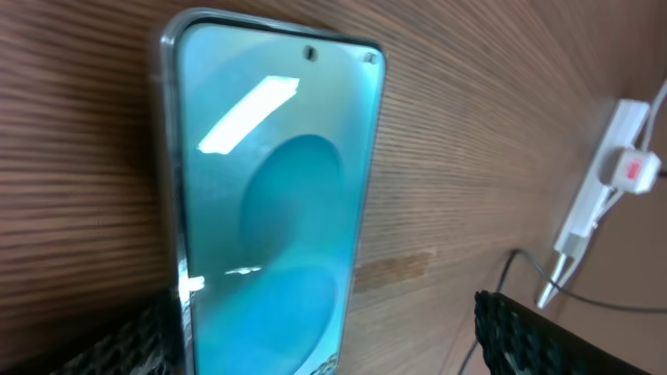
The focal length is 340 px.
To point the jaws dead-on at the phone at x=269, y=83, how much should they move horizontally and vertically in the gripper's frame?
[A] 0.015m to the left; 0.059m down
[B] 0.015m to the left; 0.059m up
[B] 0.015m to the left; 0.059m up
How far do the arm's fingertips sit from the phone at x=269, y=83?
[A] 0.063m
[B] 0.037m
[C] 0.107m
[A] 0.063m
